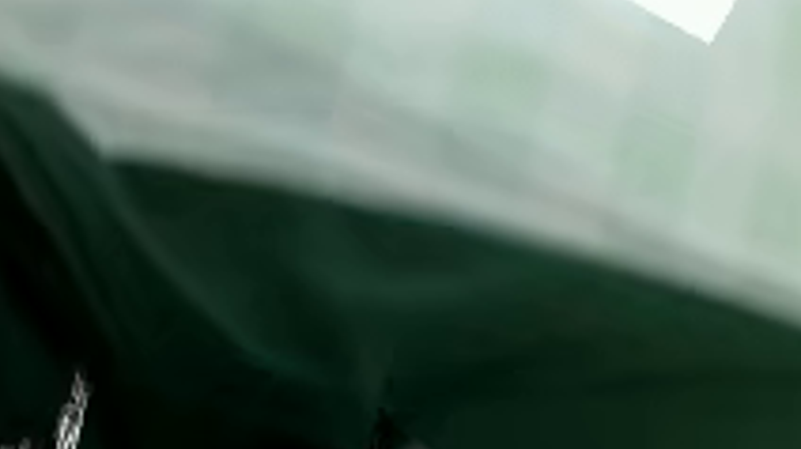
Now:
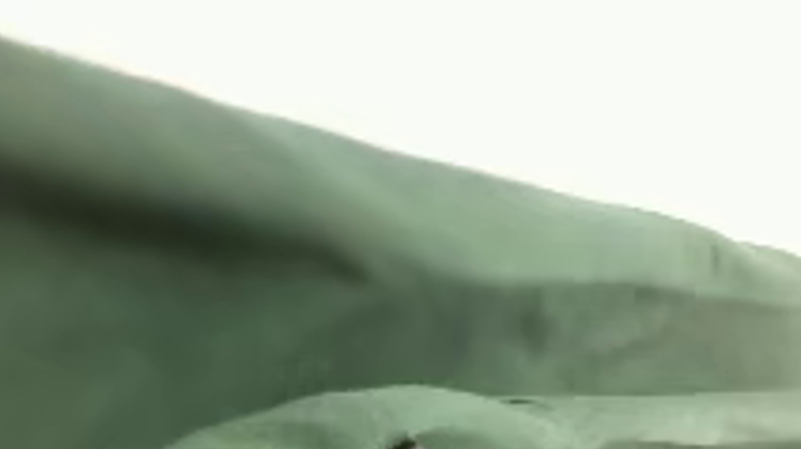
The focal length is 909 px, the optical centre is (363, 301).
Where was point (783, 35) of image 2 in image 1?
out of view
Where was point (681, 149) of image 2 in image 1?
out of view
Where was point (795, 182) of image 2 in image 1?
out of view
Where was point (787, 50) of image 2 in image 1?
out of view
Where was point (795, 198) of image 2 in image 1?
out of view
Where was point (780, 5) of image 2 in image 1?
out of view
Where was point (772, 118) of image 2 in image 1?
out of view
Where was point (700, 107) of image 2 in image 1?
out of view
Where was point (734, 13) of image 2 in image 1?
out of view
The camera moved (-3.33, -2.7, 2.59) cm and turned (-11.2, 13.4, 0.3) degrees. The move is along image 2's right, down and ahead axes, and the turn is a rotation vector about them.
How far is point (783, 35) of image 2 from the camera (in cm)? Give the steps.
Same point in image 1: out of view, so can't triangulate
Depth by eye ≈ 44.0 cm
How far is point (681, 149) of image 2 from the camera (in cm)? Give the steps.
Same point in image 1: out of view, so can't triangulate
Depth by eye ≈ 40.2 cm
